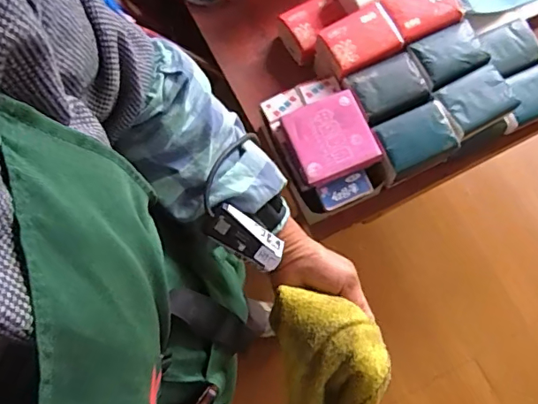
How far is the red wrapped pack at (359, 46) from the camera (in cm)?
84.3
